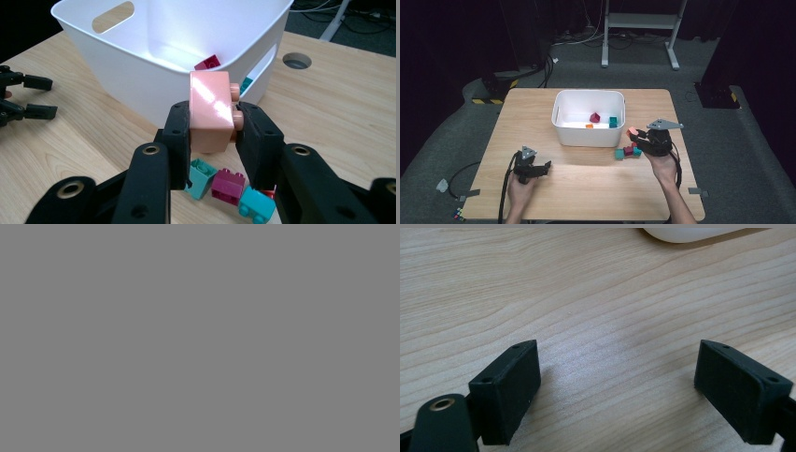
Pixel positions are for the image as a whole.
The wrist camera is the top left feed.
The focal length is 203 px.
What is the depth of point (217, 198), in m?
0.229
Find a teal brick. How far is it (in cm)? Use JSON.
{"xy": [200, 177], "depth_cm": 22.1}
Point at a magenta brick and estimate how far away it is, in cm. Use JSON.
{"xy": [228, 185], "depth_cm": 21.1}
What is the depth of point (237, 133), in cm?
10.0
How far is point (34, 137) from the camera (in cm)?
31.4
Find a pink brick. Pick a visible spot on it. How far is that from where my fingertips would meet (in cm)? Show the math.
Where the fingertips would meet: pixel (213, 127), depth ≈ 11.2 cm
Pink brick: pixel (211, 109), depth ≈ 9.3 cm
Ahead = object depth − fingertip depth = 9.3 − 11.2 = -1.9 cm
Right of the fingertips ≈ -0.2 cm
Down from the fingertips ≈ -1.0 cm
Total distance = √(ahead² + right² + down²) = √((-1.9)² + (-0.2)² + (-1.0)²) = 2.2 cm
